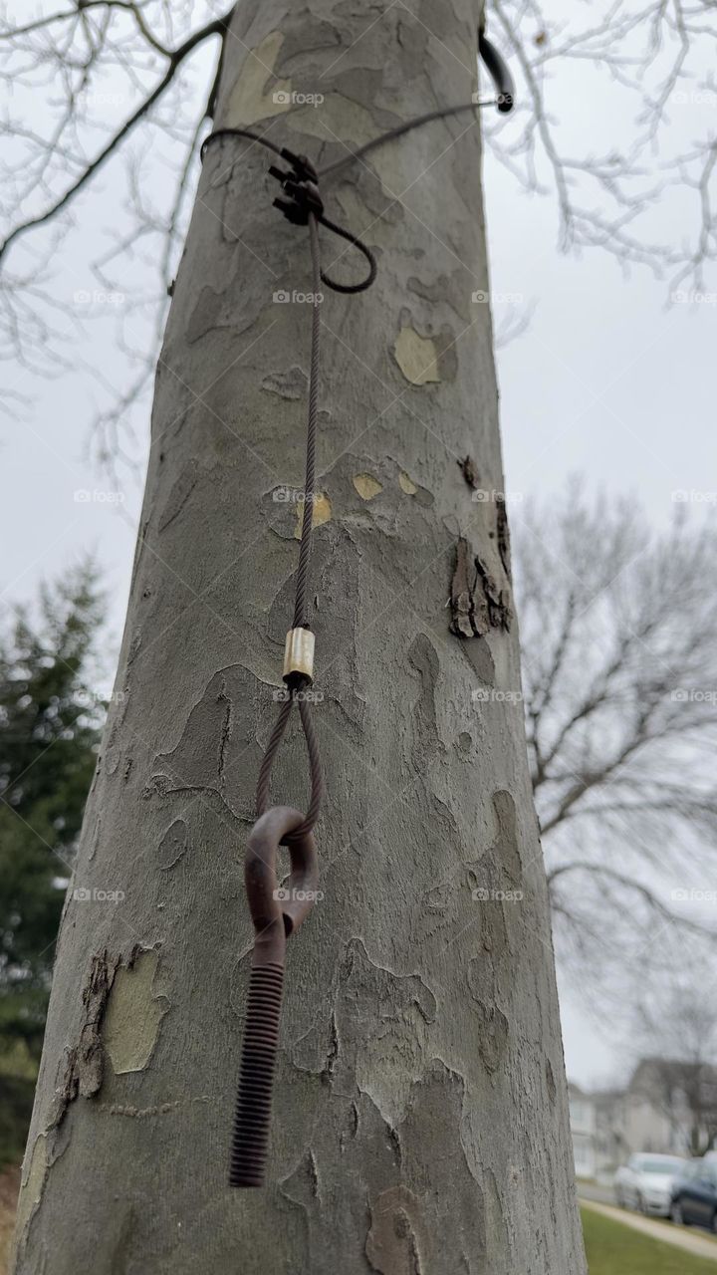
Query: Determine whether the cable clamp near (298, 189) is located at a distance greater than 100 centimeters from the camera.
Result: No
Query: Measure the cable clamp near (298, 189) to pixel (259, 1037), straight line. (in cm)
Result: Roughly 40.4 centimeters
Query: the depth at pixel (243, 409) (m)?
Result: Roughly 0.535 meters
